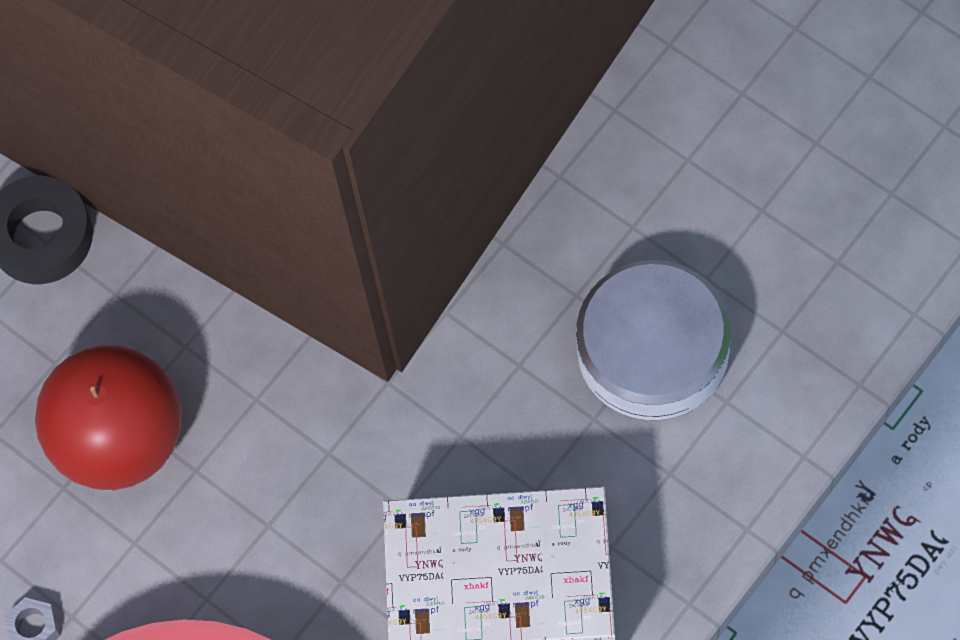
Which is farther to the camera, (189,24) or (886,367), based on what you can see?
(886,367)

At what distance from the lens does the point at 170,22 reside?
50.11 inches

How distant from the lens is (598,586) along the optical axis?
4.631 ft

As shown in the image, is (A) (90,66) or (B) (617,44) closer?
(A) (90,66)

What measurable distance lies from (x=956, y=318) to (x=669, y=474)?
186 millimetres

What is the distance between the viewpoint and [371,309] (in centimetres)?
142.1

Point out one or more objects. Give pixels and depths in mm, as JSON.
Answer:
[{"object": "nut", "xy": [28, 610], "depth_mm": 1478}]

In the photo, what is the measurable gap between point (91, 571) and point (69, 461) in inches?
2.82

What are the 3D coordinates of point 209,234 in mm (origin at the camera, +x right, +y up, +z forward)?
(-147, 46, 1473)

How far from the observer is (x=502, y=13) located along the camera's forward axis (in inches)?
52.99

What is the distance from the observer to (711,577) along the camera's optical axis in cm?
147.3

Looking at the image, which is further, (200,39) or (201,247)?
(201,247)

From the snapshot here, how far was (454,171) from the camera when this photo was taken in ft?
4.636

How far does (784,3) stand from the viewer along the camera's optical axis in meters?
1.595

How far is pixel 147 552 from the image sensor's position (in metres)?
1.496

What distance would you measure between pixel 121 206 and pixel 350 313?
169 mm

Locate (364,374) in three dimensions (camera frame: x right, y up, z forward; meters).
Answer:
(-0.065, -0.031, 1.526)

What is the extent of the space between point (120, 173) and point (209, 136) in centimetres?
16.6
